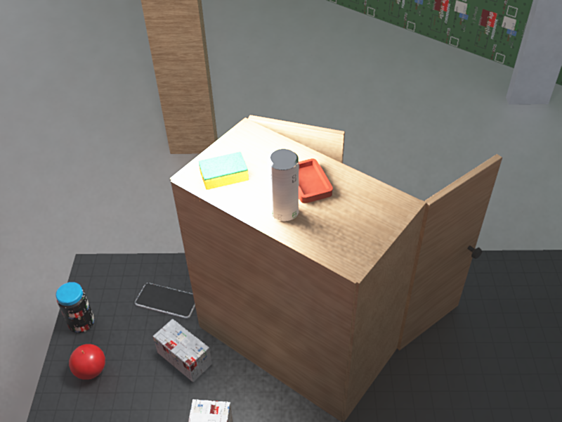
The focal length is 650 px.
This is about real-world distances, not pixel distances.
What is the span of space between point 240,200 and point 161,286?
1.902 feet

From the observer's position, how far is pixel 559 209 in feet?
8.841

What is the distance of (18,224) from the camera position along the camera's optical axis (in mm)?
2698

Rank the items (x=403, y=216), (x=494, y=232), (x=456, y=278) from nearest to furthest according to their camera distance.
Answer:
(x=403, y=216) < (x=456, y=278) < (x=494, y=232)

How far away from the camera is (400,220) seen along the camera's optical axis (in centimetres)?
116.3

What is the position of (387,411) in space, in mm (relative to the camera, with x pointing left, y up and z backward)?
(-238, -447, -1446)

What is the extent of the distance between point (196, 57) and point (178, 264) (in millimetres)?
1149

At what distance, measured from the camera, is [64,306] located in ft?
4.997

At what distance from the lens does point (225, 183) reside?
4.026ft

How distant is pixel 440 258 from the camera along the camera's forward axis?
1376mm

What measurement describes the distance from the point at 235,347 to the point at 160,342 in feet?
0.588

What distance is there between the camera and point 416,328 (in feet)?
5.046

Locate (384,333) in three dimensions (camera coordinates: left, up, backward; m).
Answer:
(-0.221, -0.262, -1.380)

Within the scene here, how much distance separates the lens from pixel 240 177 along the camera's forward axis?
1.229 metres

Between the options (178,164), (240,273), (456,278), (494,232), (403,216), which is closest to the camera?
(403,216)

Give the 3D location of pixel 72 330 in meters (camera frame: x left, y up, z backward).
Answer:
(0.516, -0.294, -1.596)

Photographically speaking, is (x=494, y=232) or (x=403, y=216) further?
(x=494, y=232)

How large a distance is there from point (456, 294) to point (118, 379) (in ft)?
2.740

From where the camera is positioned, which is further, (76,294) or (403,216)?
(76,294)

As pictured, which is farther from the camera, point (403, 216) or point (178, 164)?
point (178, 164)

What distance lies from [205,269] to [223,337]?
24.8 centimetres

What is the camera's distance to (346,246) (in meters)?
1.124

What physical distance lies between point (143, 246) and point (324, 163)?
1492mm
